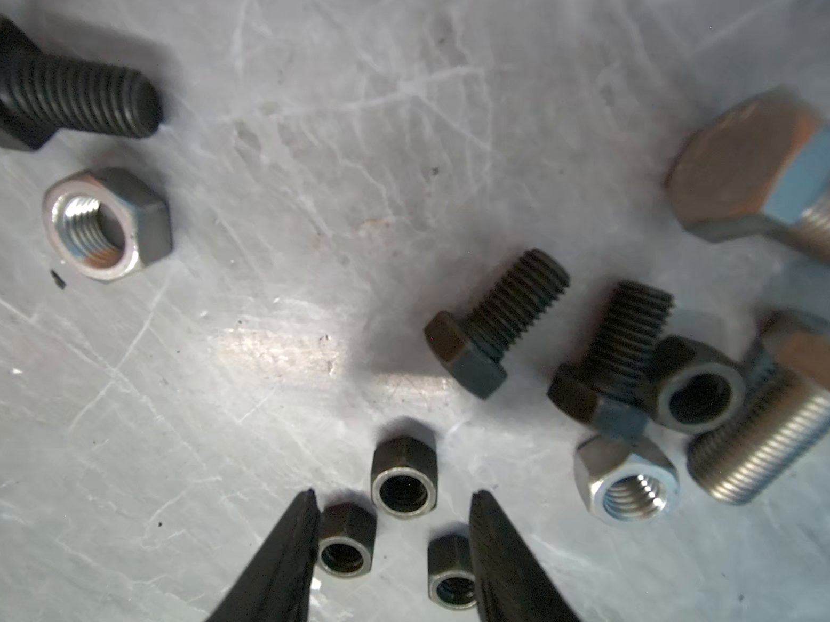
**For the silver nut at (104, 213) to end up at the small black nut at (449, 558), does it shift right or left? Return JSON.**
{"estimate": "right"}

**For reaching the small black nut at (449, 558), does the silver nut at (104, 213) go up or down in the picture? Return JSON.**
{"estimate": "down"}

